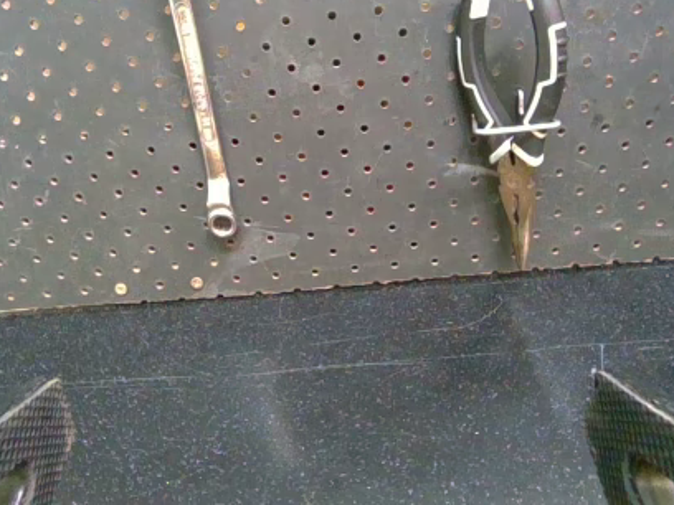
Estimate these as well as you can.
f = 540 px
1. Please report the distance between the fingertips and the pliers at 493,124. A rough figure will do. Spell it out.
Twenty-five centimetres
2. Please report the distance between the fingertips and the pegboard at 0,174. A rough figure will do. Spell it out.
Thirty-one centimetres
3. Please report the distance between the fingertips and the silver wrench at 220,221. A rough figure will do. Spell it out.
Twenty-five centimetres
